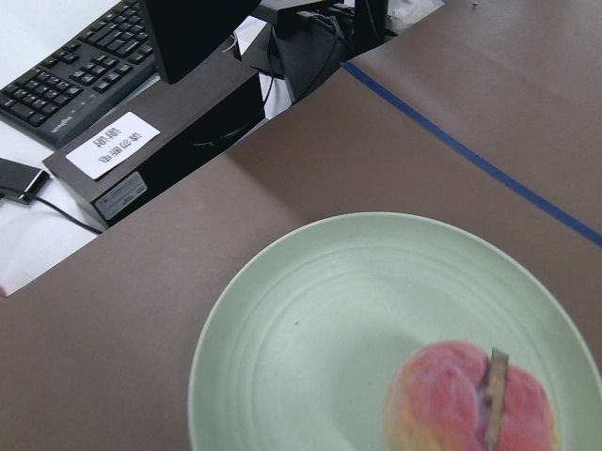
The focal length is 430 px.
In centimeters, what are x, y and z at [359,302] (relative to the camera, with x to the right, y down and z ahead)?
(3.9, 5.2, 29.1)

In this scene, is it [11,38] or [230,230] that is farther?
[11,38]

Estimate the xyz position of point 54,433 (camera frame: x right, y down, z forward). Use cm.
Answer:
(-14.8, 12.6, 25.9)

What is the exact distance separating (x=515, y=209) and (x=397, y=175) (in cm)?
9.4

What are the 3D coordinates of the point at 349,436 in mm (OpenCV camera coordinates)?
(28, 123, 250)

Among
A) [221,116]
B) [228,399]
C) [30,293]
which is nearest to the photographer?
[228,399]

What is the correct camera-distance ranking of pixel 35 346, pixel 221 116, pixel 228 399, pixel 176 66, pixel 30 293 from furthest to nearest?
pixel 221 116 > pixel 176 66 > pixel 30 293 > pixel 35 346 > pixel 228 399

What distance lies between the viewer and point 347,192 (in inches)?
13.66

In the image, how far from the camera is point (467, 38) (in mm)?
444

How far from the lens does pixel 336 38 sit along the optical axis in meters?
0.538

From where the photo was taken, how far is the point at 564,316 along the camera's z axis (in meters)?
0.255

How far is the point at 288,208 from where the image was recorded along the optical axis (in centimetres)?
34.0

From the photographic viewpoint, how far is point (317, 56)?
52.9cm

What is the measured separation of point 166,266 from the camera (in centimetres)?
31.6

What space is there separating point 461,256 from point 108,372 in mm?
242

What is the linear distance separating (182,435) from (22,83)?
1.678 ft

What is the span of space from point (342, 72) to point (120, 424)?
13.60 inches

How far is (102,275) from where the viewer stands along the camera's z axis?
1.027 feet

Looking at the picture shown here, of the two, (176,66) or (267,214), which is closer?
(267,214)

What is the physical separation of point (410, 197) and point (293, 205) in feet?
0.305

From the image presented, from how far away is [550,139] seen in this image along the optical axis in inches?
14.60

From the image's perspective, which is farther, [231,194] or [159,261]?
[231,194]

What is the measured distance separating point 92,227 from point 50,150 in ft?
0.441
